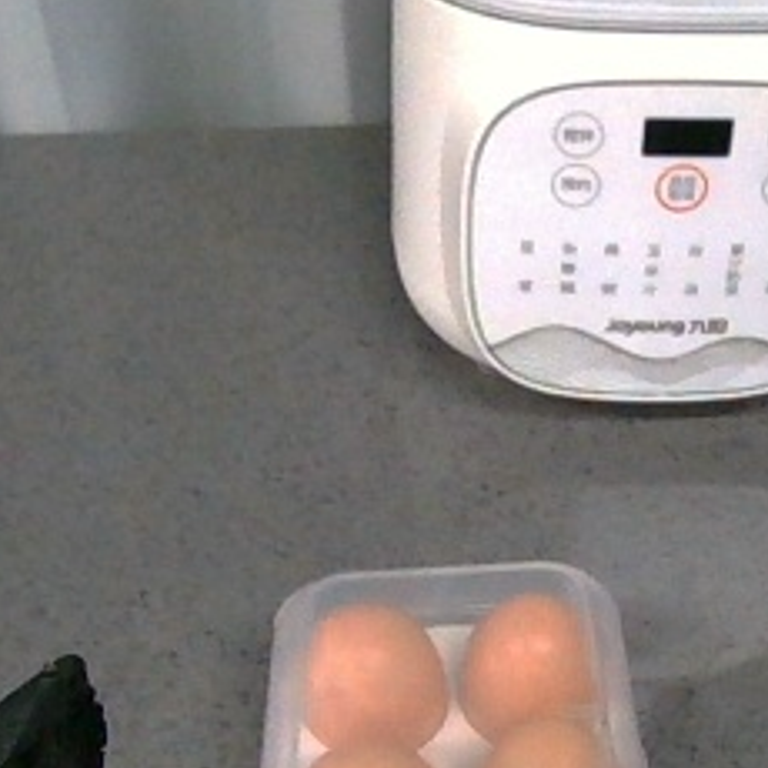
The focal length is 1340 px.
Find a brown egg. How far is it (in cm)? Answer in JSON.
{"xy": [378, 689], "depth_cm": 35.8}
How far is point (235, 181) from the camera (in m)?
0.697
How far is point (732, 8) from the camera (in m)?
0.450
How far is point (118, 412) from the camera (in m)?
0.544
